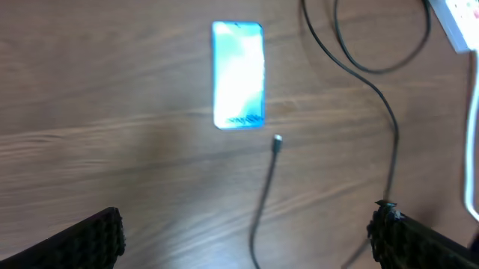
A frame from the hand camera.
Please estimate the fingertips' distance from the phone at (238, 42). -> 31.7 cm, roughly.
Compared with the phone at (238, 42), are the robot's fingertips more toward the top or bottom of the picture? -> The robot's fingertips are closer to the bottom edge than the phone at (238, 42).
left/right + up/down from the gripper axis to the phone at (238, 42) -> Move 0.3 cm left and 3.7 cm up.
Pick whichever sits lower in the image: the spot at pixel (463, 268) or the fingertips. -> In the image, the spot at pixel (463, 268) appears lower than the fingertips.
